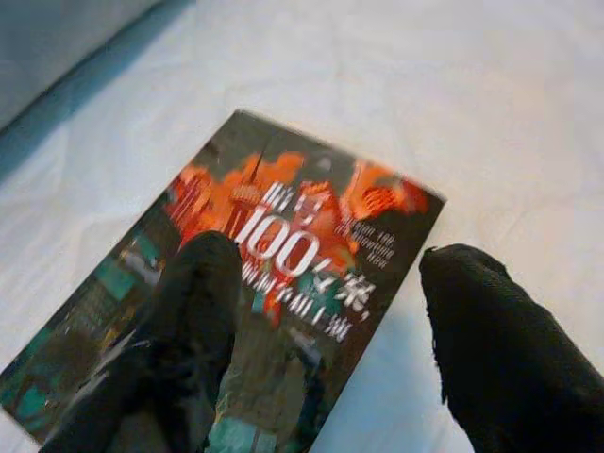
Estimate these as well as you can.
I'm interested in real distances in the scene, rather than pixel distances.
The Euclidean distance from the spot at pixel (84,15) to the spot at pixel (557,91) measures 32.6 cm.
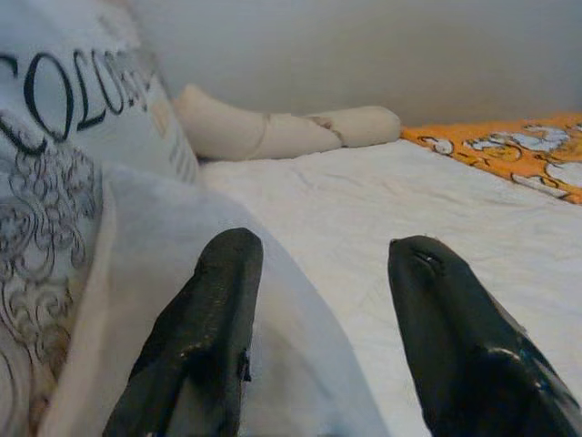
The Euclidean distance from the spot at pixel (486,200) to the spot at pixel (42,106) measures 79.1 cm.
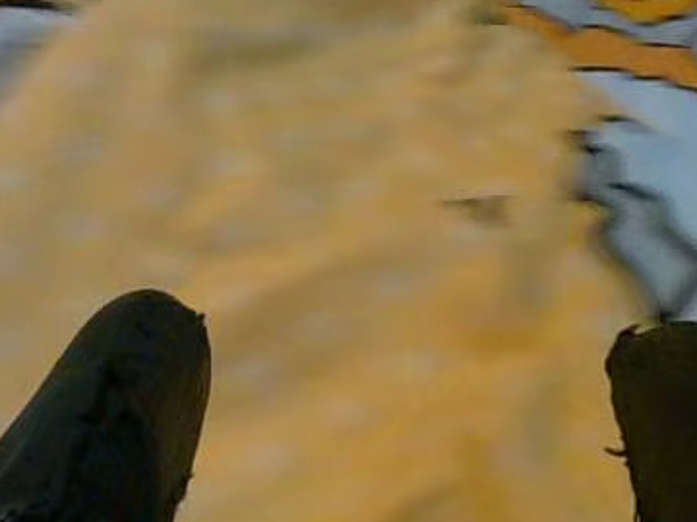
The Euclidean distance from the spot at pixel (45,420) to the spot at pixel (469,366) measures 17.0 cm.
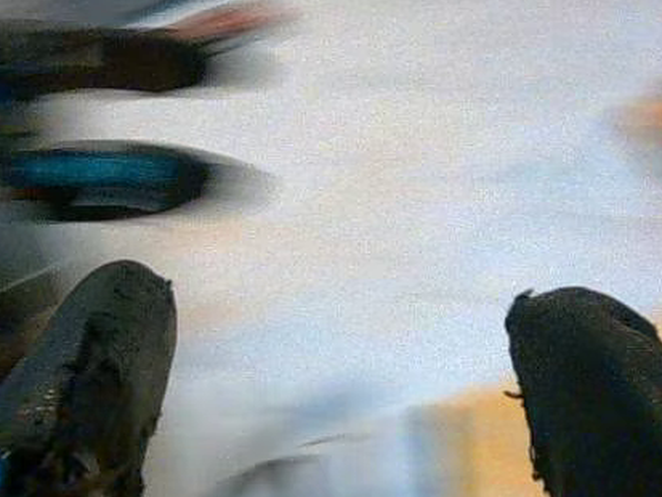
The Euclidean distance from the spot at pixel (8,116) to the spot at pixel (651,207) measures 34.6 cm.
